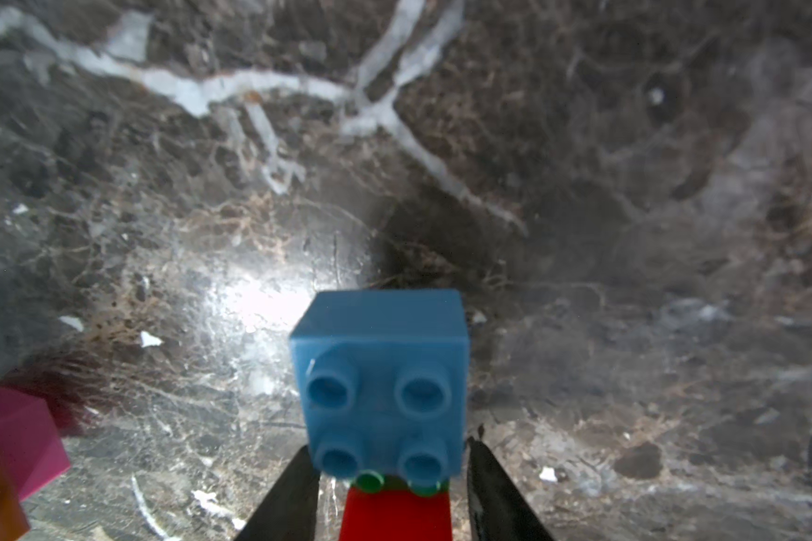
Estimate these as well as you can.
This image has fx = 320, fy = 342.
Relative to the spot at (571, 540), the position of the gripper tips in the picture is higher.
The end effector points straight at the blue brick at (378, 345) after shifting 0.2 cm left and 5.4 cm up.
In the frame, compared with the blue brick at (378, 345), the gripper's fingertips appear lower.
